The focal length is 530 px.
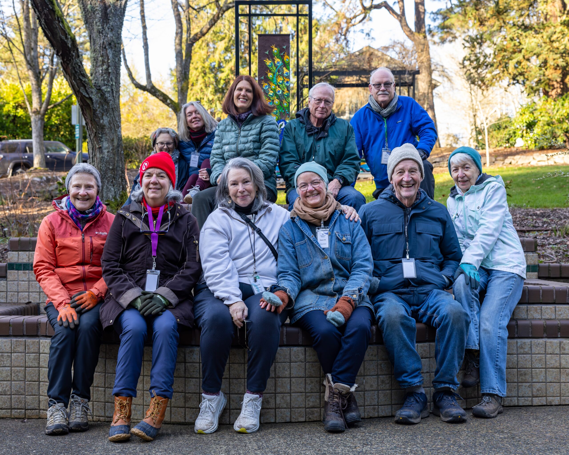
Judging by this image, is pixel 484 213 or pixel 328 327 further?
pixel 484 213

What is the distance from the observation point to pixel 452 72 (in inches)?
1033

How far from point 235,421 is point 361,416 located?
84cm

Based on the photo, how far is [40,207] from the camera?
9336mm

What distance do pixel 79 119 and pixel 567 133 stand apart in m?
15.2

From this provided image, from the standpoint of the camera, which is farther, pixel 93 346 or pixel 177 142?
pixel 177 142

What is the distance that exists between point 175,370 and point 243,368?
0.45m

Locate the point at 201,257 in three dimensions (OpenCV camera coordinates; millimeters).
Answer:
(-567, 207, 3623)

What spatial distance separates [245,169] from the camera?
3.81m

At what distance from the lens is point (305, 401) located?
350 cm

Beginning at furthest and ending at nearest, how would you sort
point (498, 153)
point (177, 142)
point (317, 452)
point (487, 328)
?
point (498, 153), point (177, 142), point (487, 328), point (317, 452)

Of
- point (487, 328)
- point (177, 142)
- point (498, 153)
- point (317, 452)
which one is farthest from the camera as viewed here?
point (498, 153)

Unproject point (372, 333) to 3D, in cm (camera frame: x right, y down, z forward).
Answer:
(59, 71, 352)

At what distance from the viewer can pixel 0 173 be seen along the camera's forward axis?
18.6m

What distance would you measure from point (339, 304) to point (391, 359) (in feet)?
1.69

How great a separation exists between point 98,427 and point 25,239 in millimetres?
2285

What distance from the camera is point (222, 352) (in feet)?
10.8

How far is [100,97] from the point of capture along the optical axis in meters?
7.96

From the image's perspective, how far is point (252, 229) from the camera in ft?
12.4

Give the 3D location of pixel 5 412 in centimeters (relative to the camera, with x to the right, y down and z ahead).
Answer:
(-190, 126, 359)

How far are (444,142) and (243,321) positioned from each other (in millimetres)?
36560

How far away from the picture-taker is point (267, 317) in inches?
131
